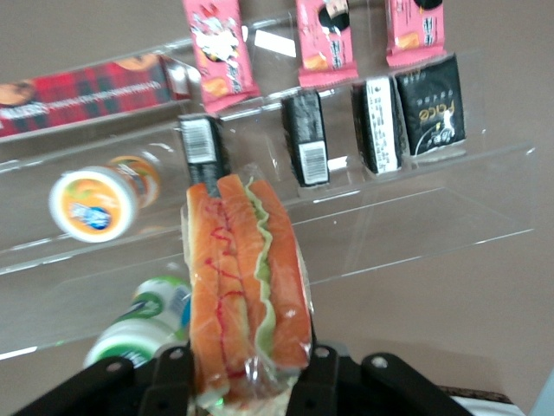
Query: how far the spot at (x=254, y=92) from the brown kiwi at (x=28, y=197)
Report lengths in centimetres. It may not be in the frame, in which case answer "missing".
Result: missing
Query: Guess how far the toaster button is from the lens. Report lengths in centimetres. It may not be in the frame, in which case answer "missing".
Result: missing
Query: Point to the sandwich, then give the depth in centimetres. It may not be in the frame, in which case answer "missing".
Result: (x=246, y=287), 13.3 centimeters
